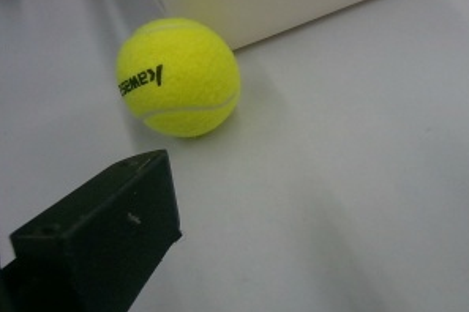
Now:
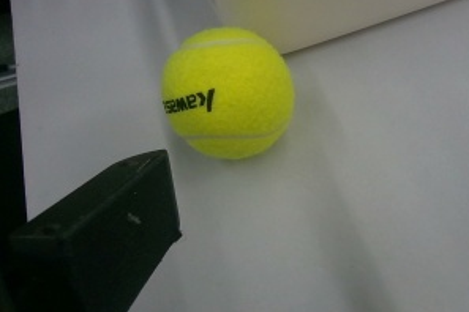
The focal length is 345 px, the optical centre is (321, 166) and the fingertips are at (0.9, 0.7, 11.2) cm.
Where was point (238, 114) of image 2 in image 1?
[185, 86]
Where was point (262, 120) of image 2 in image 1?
[209, 92]
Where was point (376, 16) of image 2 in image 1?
[312, 12]
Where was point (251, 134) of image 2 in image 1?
[201, 106]
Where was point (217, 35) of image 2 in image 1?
[162, 23]
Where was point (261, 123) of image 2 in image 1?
[208, 95]
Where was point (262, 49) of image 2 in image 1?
[204, 32]
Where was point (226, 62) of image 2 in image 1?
[171, 42]
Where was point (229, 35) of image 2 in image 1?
[173, 22]
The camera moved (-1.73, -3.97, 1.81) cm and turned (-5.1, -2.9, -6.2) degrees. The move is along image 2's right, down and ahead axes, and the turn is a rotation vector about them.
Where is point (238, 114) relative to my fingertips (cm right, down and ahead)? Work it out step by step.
Same point in image 1: (185, 86)
Lens distortion: small
Corrected for the turn = (185, 86) rotated by (5.1, 2.9, 6.2) degrees = (213, 41)
Shift in y = 41 - 114 = -73 px
Pixels from centre = 41 - 166 = -125 px
Depth = (focal length * move down - pixels from centre * move ahead) / shift = (345 * (-3.97) - (-125) * 1.81) / (-73) = (-1369.65 - (-226.25)) / (-73) = -1143.4 / (-73) = 15.7 cm
Right of the camera = (x - centre x) * depth / focal length = (238 - 321) * 15.7 / 345 = -3.8 cm
Down from the camera = (y - centre y) * depth / focal length = (114 - 166) * 15.7 / 345 = -2.4 cm
Offset = (right, down, depth) - fingertips = (-3.8, -2.4, 15.7) - (0.9, 0.7, 11.2) = (-4.7, -3.1, 4.5) cm
Would closing now pinch that exact spot? no
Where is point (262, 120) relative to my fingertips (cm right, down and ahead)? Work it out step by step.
Same point in image 1: (209, 92)
Lens distortion: small
Corrected for the turn = (209, 92) rotated by (5.1, 2.9, 6.2) degrees = (236, 50)
Shift in y = 50 - 120 = -70 px
Pixels from centre = 50 - 166 = -116 px
Depth = (focal length * move down - pixels from centre * move ahead) / shift = (345 * (-3.97) - (-116) * 1.81) / (-70) = (-1369.65 - (-209.96)) / (-70) = -1159.69 / (-70) = 16.6 cm
Right of the camera = (x - centre x) * depth / focal length = (262 - 321) * 16.6 / 345 = -2.8 cm
Down from the camera = (y - centre y) * depth / focal length = (120 - 166) * 16.6 / 345 = -2.2 cm
Offset = (right, down, depth) - fingertips = (-2.8, -2.2, 16.6) - (0.9, 0.7, 11.2) = (-3.7, -2.9, 5.4) cm
Would closing now pinch that exact spot? no
